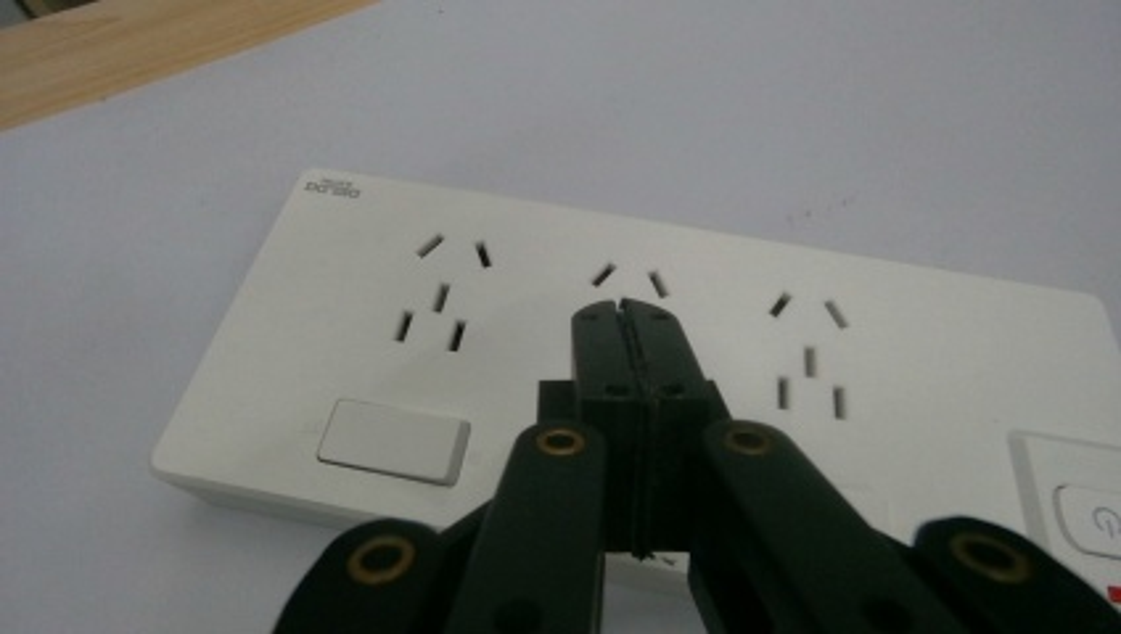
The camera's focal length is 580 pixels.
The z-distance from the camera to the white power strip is 13 cm.
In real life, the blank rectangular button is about 3 cm long.
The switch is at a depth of 12 cm.
